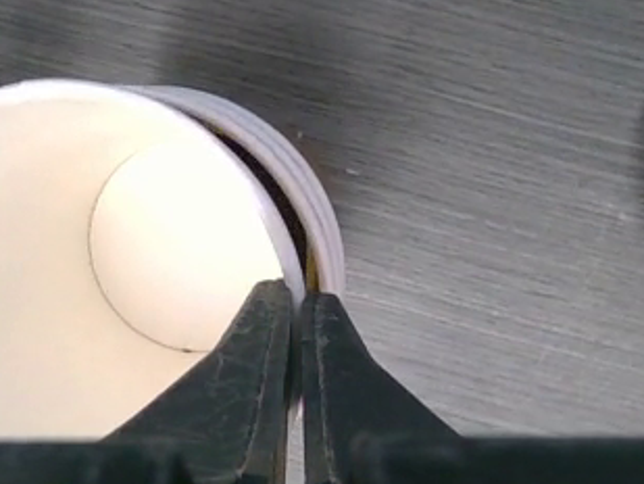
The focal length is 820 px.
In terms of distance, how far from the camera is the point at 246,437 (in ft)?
0.265

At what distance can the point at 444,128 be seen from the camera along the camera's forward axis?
0.888ft

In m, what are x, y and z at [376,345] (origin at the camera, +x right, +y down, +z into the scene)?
(0.019, 0.036, 0.289)

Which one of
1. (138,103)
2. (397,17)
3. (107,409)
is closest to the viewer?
(138,103)

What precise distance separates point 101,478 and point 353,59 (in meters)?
0.247

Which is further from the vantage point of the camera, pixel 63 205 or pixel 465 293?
pixel 465 293

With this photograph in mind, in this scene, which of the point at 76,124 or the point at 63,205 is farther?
the point at 63,205

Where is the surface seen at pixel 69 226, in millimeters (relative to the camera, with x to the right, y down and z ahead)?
(-64, -4, 207)

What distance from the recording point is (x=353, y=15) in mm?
266

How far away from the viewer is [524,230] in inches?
10.80

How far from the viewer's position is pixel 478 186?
27.3cm

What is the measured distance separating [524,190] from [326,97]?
2.87 inches

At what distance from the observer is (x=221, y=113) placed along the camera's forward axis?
0.582 ft

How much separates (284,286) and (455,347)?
0.156m

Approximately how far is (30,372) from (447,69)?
159mm

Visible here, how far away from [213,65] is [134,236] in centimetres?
8.3

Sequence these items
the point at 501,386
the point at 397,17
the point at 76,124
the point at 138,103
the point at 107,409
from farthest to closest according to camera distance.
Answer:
the point at 501,386 > the point at 397,17 > the point at 107,409 > the point at 76,124 > the point at 138,103

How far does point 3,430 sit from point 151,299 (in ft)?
0.188

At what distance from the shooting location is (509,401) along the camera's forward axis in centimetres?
28.8

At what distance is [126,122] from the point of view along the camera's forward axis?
0.587 feet

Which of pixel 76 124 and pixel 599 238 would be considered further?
pixel 599 238

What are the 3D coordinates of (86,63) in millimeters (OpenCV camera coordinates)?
(-82, -62, 281)

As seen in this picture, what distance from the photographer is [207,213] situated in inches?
8.41
